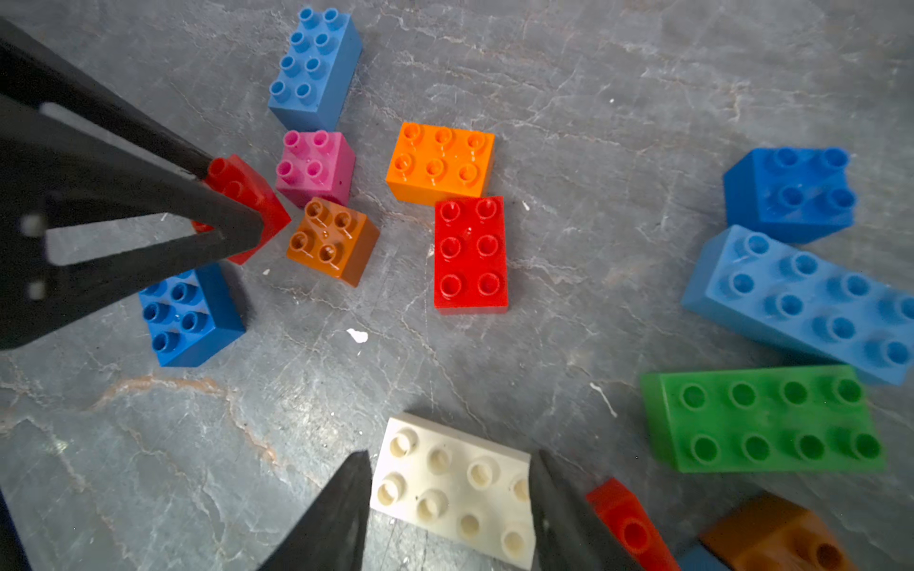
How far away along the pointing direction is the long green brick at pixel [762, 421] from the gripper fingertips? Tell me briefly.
Roughly 0.018m ahead of the tips.

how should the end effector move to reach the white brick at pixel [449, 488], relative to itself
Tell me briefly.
The white brick at pixel [449, 488] is 0.000m left, 0.031m down and 0.014m forward.

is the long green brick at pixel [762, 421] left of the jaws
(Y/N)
N

